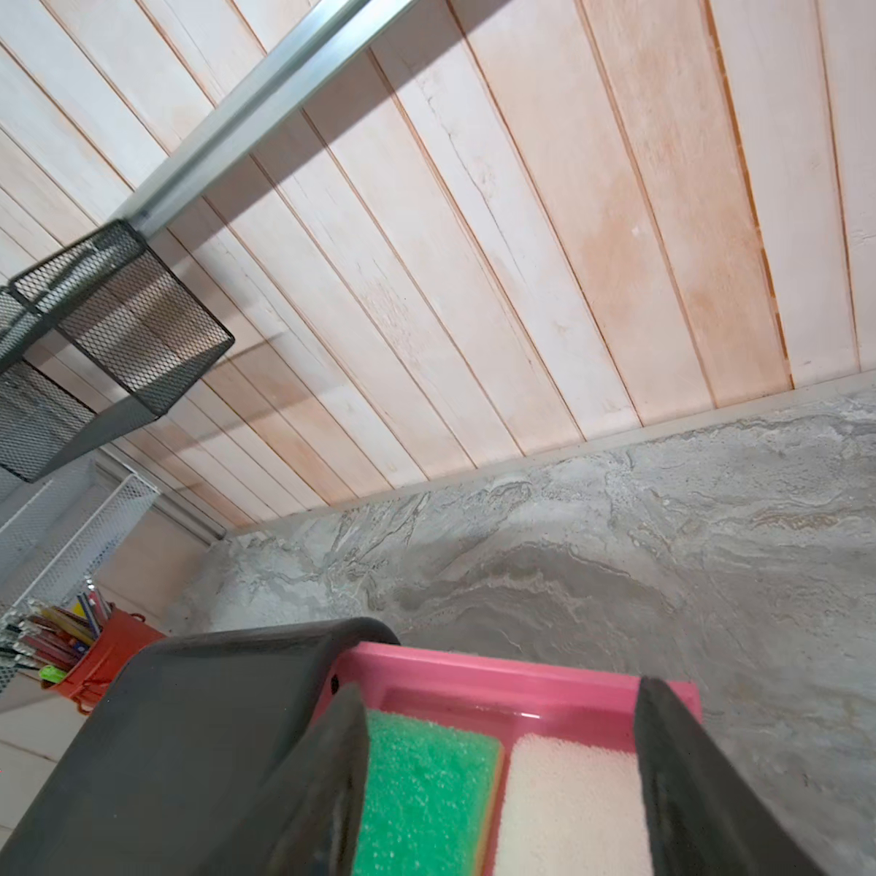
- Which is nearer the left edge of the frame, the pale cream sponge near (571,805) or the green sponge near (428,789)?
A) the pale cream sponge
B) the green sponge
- B
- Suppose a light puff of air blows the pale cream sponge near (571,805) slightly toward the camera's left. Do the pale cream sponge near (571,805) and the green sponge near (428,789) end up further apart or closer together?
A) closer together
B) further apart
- A
